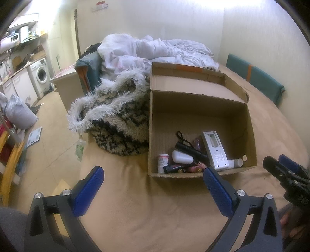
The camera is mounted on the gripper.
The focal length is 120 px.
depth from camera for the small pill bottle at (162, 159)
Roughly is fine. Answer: about 29cm
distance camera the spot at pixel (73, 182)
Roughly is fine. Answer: about 71cm
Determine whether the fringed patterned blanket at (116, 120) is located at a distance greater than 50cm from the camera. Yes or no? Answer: no
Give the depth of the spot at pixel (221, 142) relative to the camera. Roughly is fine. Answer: about 33cm
